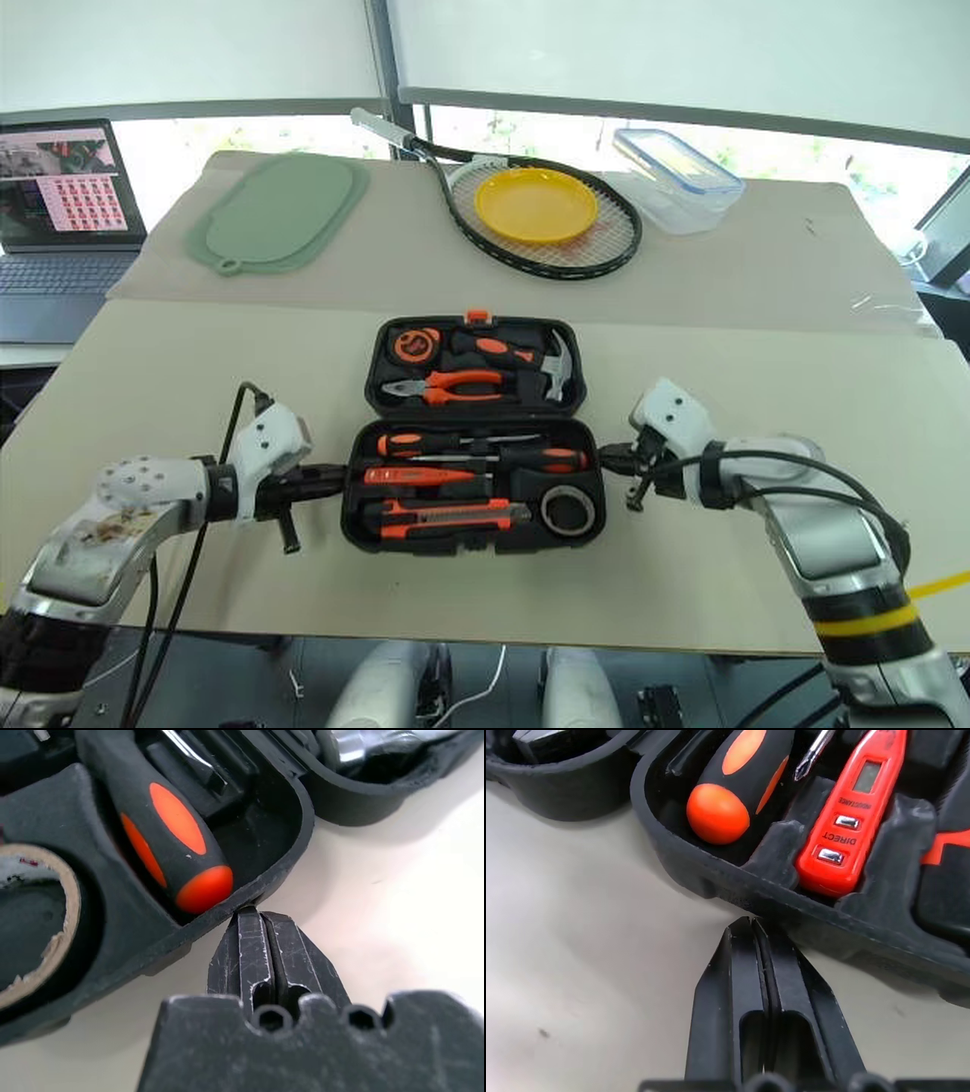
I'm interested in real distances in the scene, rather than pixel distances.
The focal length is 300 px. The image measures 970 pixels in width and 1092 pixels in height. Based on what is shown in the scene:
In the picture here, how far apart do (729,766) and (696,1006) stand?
0.246ft

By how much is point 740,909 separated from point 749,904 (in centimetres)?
1.8

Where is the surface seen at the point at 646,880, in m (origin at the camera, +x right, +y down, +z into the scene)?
(-0.030, -0.011, 0.108)

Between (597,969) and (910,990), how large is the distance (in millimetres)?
103

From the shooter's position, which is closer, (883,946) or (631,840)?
(883,946)

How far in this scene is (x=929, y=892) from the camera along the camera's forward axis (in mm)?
82

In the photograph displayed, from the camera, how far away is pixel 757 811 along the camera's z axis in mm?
102

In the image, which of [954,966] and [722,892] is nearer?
[954,966]

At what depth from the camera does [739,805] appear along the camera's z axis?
0.316ft

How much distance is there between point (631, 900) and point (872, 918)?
77mm

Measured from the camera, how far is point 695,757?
0.10 m

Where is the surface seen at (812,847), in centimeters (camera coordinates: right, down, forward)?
(2.5, -2.0, 9.0)

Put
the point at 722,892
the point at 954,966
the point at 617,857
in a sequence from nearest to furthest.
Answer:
the point at 954,966, the point at 722,892, the point at 617,857

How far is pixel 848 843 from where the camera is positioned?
0.292 ft

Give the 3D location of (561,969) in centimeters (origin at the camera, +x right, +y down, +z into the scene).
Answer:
(-5.5, 1.9, 9.8)

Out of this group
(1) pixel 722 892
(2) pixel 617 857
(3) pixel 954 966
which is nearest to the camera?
(3) pixel 954 966

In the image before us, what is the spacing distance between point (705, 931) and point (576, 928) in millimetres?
44

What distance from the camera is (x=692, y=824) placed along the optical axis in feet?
0.33

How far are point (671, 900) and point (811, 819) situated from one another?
0.06 m

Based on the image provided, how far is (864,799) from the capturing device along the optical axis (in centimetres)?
9.4

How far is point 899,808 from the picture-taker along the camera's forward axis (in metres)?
0.09

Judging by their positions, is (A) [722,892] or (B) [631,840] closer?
(A) [722,892]

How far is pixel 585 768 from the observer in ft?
0.30
